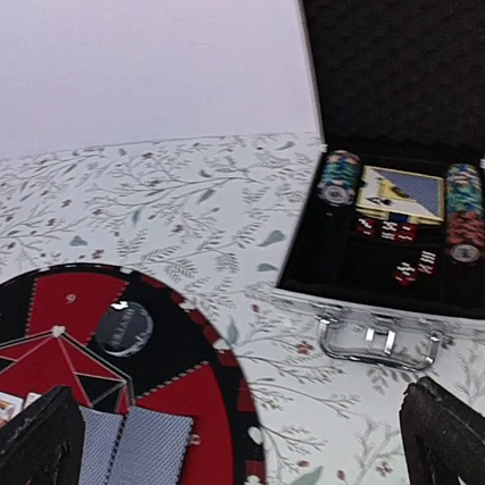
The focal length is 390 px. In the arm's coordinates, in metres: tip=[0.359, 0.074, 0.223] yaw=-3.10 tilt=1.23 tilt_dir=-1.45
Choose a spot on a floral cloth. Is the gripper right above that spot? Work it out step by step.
Floral cloth: at (198, 212)
Spot straight below the gripper: (302, 476)
Error right in the picture: about -0.096 m
Error up in the picture: about 0.303 m
Picture right, in the arm's axes = (cos(yaw), sin(yaw)) = (cos(-3.10), sin(-3.10)) = (-0.999, -0.042)
Picture up, in the arm's axes = (-sin(yaw), cos(yaw)) = (0.042, -0.999)
Move = error right * picture right + error up * picture up = -0.096 * (-0.999, -0.042) + 0.303 * (0.042, -0.999) = (0.109, -0.299) m
New position = tip + move = (0.359, 0.074) + (0.109, -0.299) = (0.468, -0.225) m
Length of the move = sqrt(0.109^2 + (-0.299)^2) = 0.318 m
Lined up (within 0.02 m)? 0.318 >= 0.02, so no
